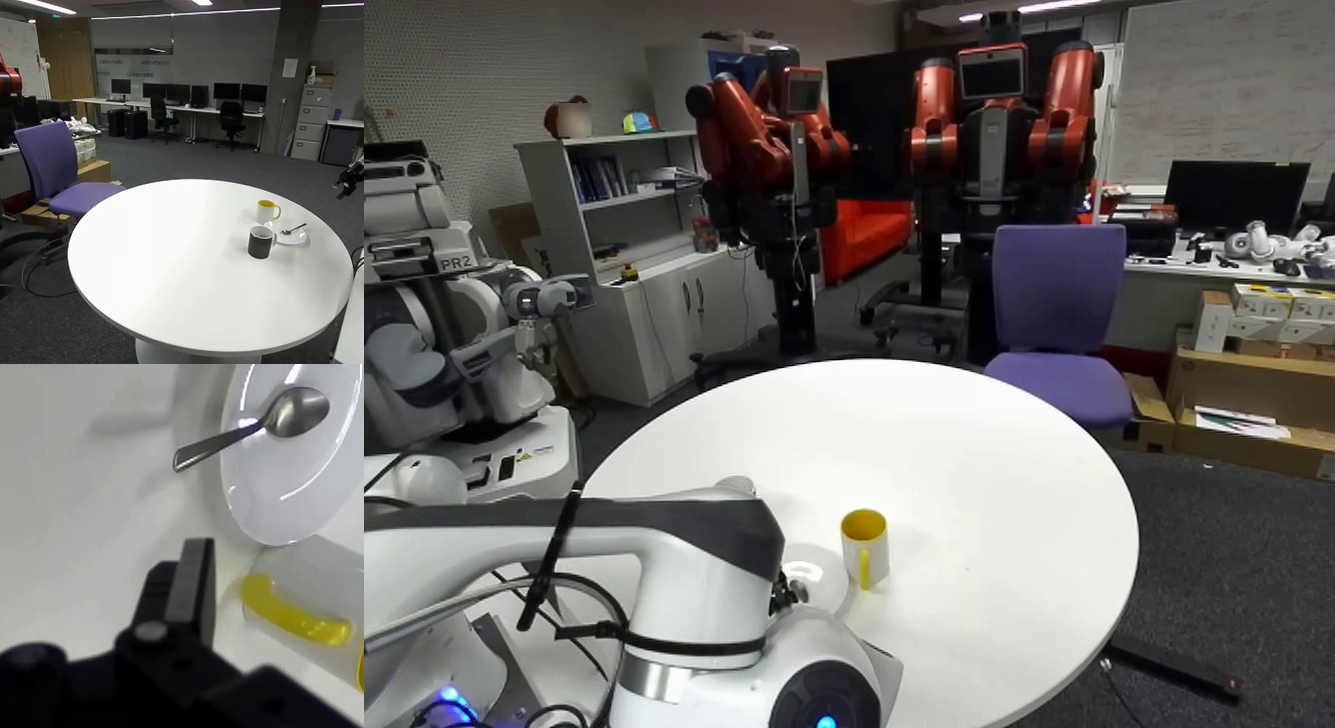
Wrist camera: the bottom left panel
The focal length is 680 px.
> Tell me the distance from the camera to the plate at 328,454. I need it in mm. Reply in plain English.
472 mm or so.
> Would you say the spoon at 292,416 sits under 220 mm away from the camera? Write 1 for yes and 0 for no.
0
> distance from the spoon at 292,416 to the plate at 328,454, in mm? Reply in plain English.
It comes to 73 mm.
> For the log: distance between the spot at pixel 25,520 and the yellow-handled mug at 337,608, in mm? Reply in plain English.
~203 mm
